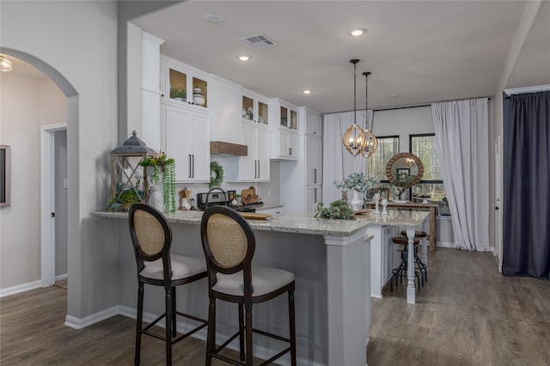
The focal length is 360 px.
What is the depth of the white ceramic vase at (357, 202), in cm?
484.0
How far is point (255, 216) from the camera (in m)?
2.629
